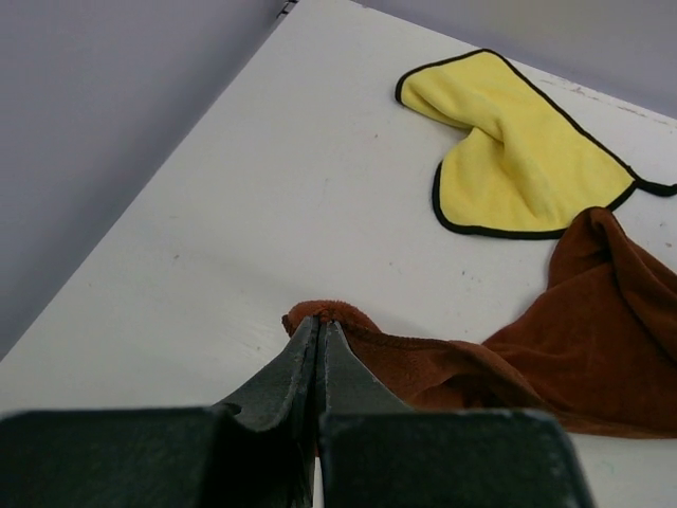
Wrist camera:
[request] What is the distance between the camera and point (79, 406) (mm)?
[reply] 359 millimeters.
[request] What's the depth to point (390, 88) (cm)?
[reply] 54.2 centimeters.
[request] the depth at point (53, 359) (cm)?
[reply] 37.4 centimeters.
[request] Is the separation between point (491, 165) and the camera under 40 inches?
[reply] Yes.
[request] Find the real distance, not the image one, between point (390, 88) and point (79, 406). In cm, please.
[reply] 49.5 centimeters.
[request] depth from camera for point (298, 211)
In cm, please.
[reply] 45.6 centimeters.
